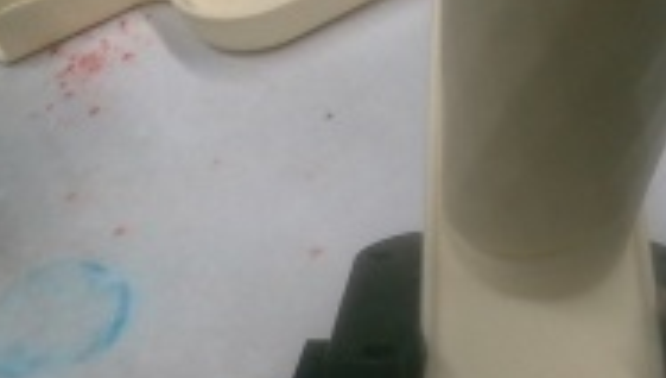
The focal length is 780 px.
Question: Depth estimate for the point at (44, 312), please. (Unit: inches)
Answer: Roughly 10.4 in.

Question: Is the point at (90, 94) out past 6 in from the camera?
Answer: yes

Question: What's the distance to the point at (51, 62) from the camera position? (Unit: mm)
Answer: Maybe 357 mm.

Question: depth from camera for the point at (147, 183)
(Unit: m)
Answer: Roughly 0.293 m.

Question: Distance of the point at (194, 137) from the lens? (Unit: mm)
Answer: Somewhere near 304 mm.

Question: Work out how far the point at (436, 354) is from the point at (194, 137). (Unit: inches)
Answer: My estimate is 9.0 in.

